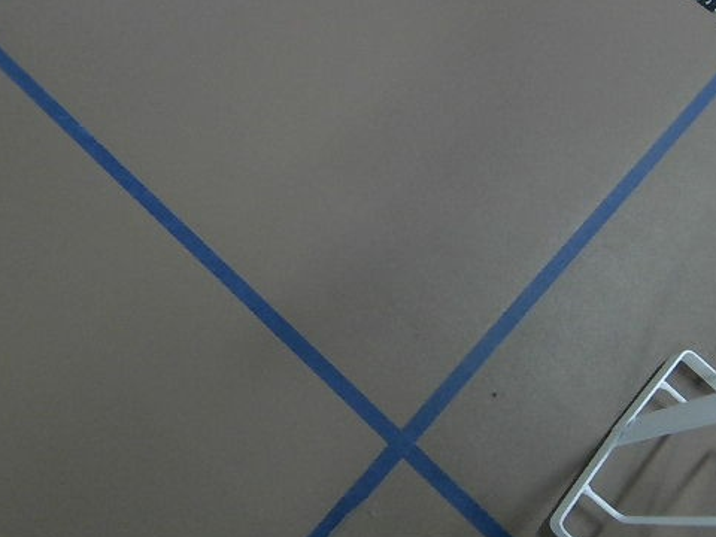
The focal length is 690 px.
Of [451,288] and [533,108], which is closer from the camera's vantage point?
[451,288]

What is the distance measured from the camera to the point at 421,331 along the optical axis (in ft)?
1.326

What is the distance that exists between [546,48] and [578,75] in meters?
0.030

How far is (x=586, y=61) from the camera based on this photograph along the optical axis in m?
0.486

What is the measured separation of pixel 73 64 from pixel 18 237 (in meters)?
0.123

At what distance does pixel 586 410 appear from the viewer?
399 millimetres

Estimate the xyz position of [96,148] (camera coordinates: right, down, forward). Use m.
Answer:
(-0.161, -0.074, 0.419)

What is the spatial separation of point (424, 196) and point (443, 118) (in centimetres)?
6.0

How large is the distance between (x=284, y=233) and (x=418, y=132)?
0.114m

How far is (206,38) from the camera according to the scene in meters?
0.456

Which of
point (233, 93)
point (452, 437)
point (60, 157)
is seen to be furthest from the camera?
point (233, 93)

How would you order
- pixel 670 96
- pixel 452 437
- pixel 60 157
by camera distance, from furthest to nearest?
pixel 670 96, pixel 60 157, pixel 452 437

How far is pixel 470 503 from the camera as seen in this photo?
1.231ft

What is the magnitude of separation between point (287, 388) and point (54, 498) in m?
0.129

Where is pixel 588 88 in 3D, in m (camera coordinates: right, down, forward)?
(0.161, -0.126, 0.478)

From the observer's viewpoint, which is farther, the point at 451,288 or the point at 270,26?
the point at 270,26

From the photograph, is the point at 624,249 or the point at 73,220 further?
the point at 624,249

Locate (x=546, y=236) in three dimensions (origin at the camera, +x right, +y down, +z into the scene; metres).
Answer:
(0.118, -0.020, 0.435)

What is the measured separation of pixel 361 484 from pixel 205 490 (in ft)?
0.268

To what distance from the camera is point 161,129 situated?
0.429m

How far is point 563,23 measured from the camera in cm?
49.5

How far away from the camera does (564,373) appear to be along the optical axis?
406mm

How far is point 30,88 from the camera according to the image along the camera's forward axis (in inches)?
16.84
